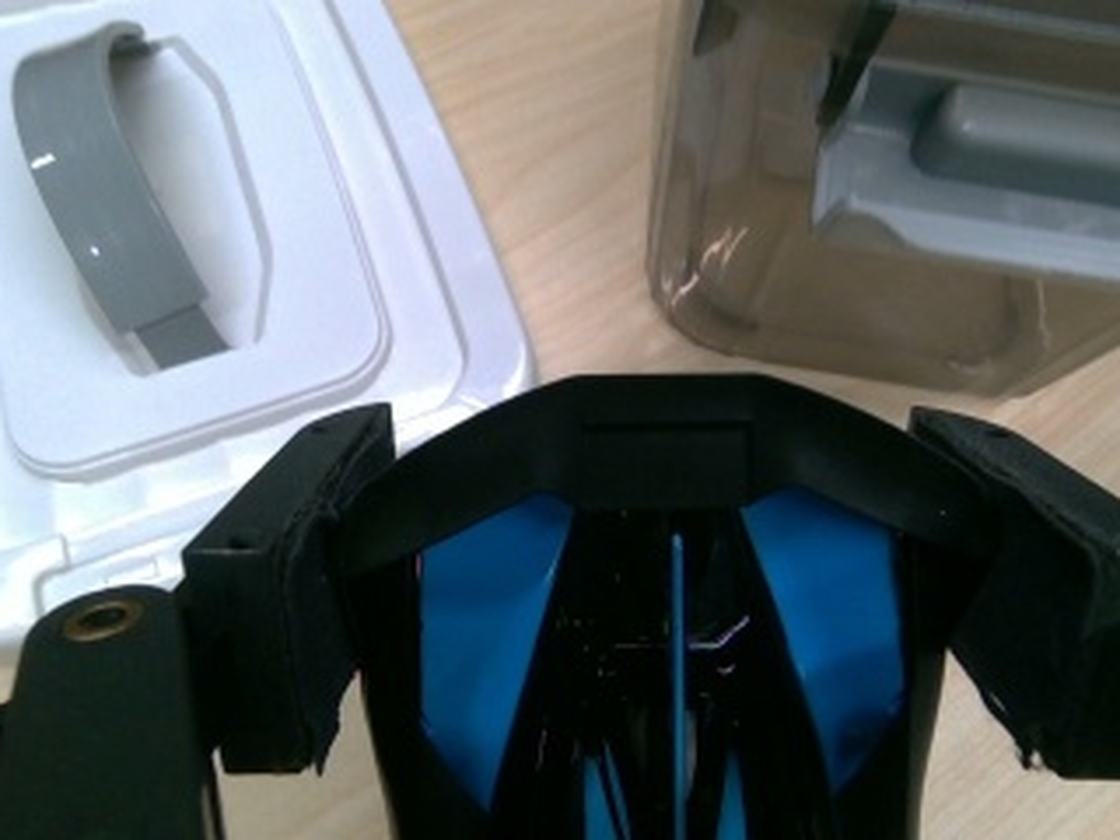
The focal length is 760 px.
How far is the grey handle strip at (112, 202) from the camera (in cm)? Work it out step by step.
True span ≈ 8.8 cm
Endpoints: (72, 45), (154, 363)
Span in pixels = √((154 - 72)² + (363 - 45)²) = 328 px
Depth = focal length × true span / span in pixels = 760 × 8.8 / 328 = 20.4 cm
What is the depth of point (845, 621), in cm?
7.9
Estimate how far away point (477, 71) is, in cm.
26.4
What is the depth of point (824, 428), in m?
0.073
